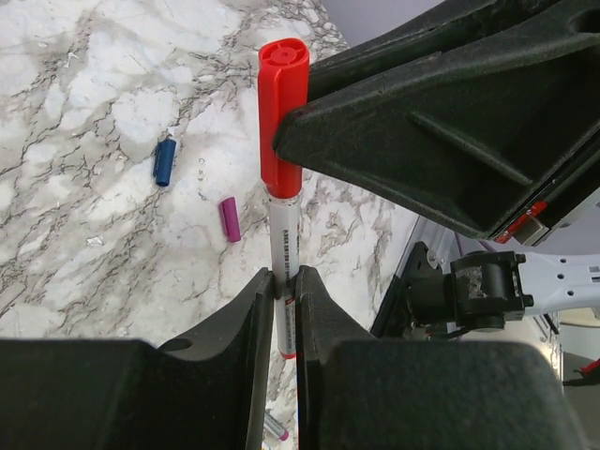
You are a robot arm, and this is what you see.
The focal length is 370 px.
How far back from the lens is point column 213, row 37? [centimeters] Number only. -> 39.3
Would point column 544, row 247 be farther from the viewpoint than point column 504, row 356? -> yes
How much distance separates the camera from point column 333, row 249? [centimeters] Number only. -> 43.6
